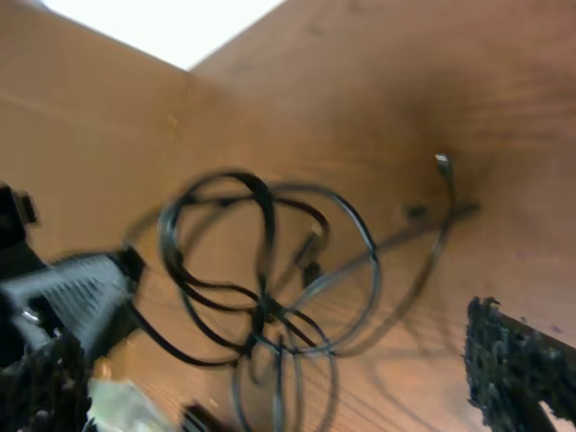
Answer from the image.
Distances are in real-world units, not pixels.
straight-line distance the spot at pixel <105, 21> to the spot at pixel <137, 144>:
11.3 in.
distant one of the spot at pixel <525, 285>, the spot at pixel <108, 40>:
The spot at pixel <108, 40>.
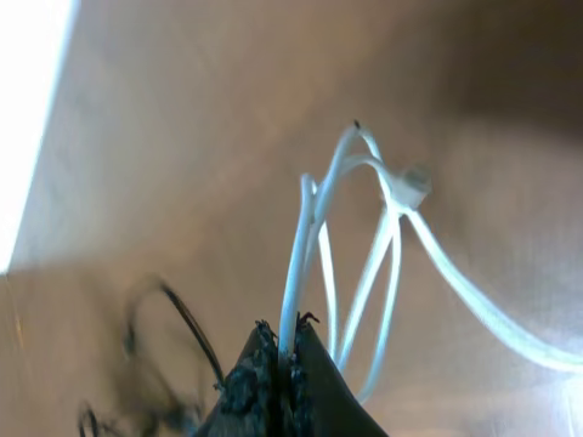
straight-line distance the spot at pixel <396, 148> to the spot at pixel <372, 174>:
0.7 in.
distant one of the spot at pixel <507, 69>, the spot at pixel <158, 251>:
The spot at pixel <158, 251>.
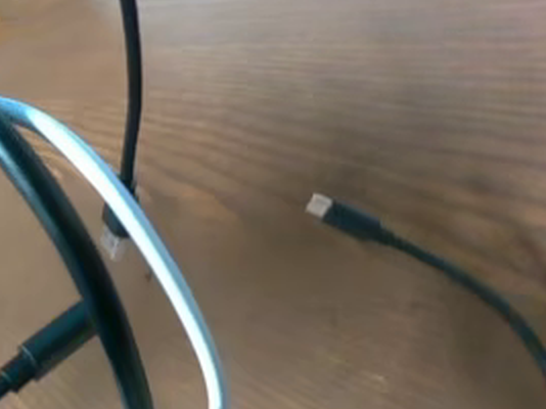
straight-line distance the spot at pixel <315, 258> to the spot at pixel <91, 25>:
18.4 in.
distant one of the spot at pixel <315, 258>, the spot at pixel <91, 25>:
The spot at pixel <91, 25>.
